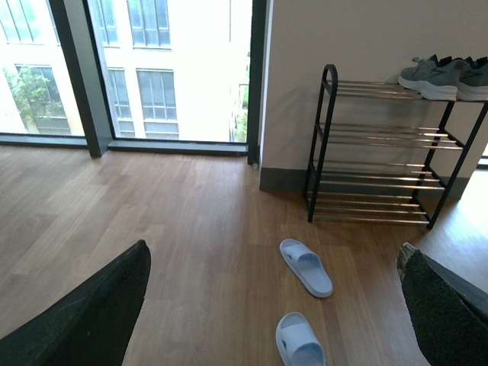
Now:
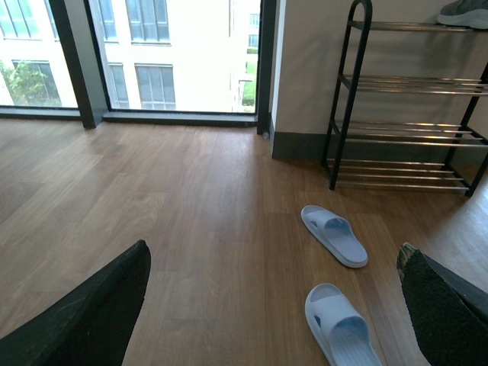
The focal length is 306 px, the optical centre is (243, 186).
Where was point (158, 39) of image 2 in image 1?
[159, 44]
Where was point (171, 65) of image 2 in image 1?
[171, 71]
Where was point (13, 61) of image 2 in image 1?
[16, 65]
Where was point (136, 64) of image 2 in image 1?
[137, 69]
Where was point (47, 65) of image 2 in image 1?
[49, 69]
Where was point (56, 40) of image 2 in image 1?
[58, 45]
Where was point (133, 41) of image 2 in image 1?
[134, 46]
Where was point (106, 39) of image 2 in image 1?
[108, 44]
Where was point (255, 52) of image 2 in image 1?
hidden
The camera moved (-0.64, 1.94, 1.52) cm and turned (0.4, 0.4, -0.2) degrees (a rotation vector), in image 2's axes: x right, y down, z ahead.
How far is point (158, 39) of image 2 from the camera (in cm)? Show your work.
Same point in image 1: (159, 44)
Lens distortion: small
Corrected for the turn = (159, 44) rotated by (-0.4, -0.4, 0.2) degrees = (157, 46)
Shift in y = 46 - 39 = 7 px, too small to triangulate
Depth by eye ≈ 167.4 cm
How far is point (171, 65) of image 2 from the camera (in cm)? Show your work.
Same point in image 1: (171, 71)
Lens distortion: small
Corrected for the turn = (171, 71) rotated by (-0.4, -0.4, 0.2) degrees = (169, 73)
Shift in y = 73 - 65 = 8 px, too small to triangulate
Depth by eye ≈ 174.3 cm
